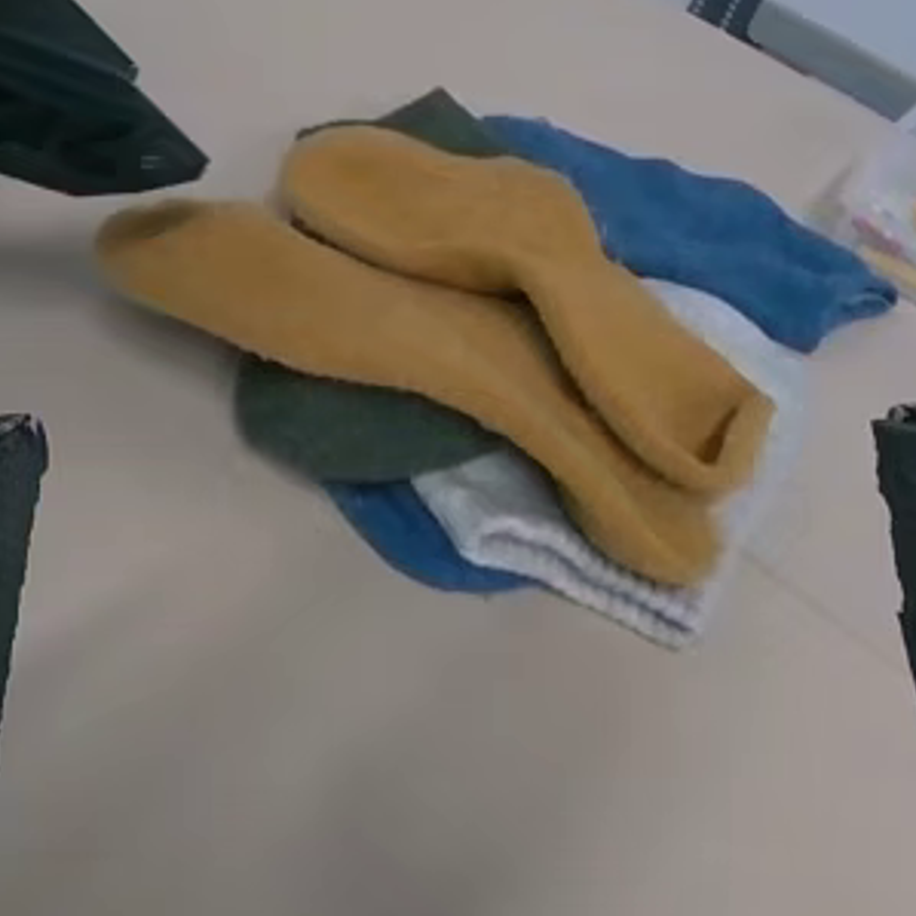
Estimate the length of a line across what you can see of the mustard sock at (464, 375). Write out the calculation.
True size ≈ 15.6 cm
Edge pixels: (152, 206), (704, 506)
Size in the image = sqrt((704 - 152)^2 + (506 - 206)^2) = 628 px
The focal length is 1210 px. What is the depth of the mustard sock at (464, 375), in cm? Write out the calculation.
Depth = focal length * true size / size in the image = 1210 * 15.6 / 628 = 30.1 cm
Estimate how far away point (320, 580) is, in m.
0.266
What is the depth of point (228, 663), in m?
0.241
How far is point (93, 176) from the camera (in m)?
0.283
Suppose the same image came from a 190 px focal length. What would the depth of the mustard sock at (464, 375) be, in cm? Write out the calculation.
Depth = focal length * true size / size in the image = 190 * 15.6 / 628 = 4.7 cm
